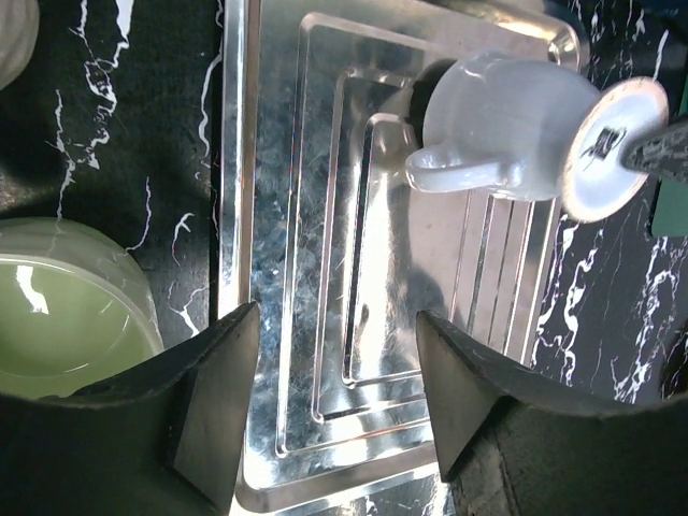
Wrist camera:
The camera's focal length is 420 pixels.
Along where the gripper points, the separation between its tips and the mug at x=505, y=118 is 0.11 m.
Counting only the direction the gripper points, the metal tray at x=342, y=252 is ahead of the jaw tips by 0.09 m.
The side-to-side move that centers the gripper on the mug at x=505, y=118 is 0.08 m right.
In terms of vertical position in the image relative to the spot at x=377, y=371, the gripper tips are further up.
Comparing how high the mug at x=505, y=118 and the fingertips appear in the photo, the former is higher.
